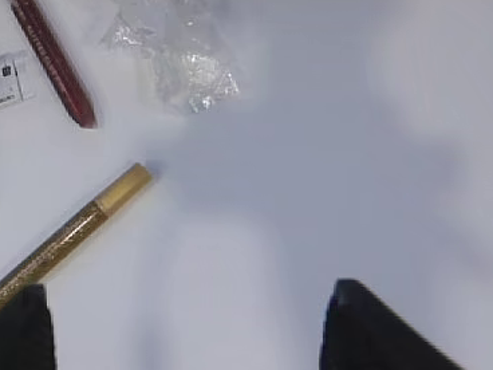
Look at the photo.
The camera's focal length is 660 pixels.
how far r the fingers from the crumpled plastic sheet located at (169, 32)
Approx. 27.7 cm
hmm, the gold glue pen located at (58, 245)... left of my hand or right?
Left
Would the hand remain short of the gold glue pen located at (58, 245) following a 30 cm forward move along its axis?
No
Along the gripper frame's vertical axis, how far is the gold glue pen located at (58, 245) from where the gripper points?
Down: 11.7 cm
